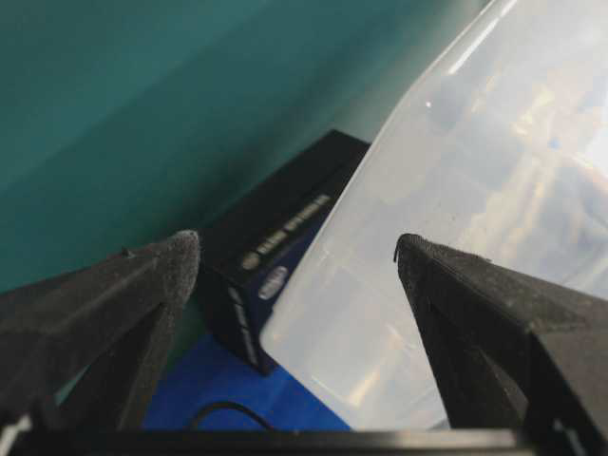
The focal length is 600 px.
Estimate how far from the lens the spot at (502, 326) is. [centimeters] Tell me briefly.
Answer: Its depth is about 10.0 cm.
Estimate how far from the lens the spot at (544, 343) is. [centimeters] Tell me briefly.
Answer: Its depth is about 8.9 cm.
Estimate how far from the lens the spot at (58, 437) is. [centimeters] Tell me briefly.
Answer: Its depth is about 9.0 cm.
